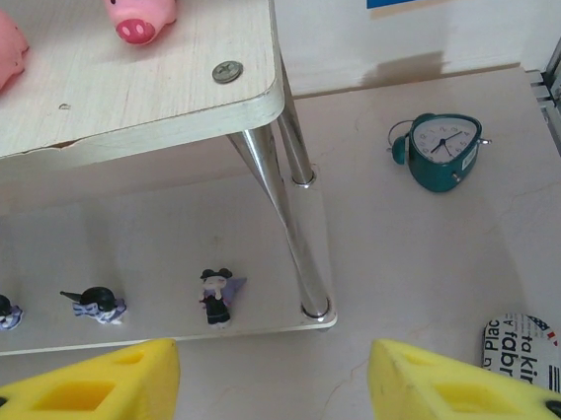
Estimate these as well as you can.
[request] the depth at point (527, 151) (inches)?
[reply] About 19.8 inches.
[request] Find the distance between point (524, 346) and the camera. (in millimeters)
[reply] About 360 millimeters.
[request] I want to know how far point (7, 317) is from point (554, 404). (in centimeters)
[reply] About 52.5 centimeters.
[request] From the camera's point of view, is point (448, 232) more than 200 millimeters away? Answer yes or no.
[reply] Yes.
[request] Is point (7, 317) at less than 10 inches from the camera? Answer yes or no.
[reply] No.
